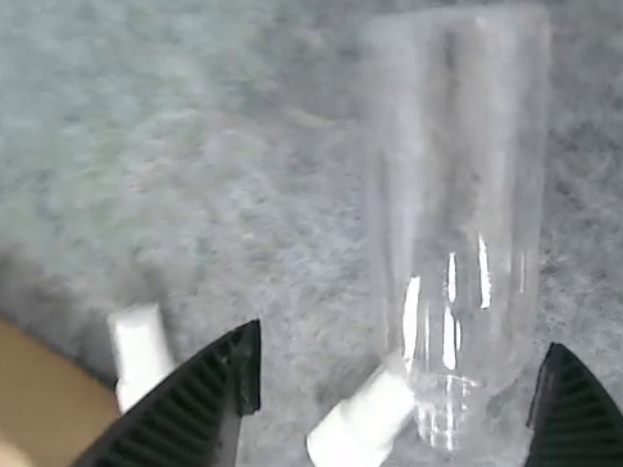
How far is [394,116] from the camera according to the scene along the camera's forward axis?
0.178 meters

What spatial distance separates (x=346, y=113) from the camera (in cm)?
18.5

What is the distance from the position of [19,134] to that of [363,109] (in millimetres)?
132

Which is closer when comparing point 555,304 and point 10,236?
point 555,304

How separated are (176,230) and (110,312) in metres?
0.045

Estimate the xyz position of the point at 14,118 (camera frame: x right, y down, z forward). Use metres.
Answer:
(-0.111, -0.043, 0.223)

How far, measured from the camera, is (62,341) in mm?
239

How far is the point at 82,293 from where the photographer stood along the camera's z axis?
22.9 cm

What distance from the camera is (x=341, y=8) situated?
17.9cm

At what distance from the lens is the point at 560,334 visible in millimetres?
170

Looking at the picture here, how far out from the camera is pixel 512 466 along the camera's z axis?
179 mm

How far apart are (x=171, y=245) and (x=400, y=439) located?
0.350ft

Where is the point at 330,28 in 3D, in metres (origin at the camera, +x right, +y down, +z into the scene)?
(0.006, -0.063, 0.182)

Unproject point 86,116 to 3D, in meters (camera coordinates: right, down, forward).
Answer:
(-0.081, -0.042, 0.214)

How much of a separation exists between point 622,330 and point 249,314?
12.1cm

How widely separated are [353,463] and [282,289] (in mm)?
62

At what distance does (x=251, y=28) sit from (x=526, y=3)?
0.275 feet

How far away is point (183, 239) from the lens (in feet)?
0.697

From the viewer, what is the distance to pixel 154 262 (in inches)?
8.58
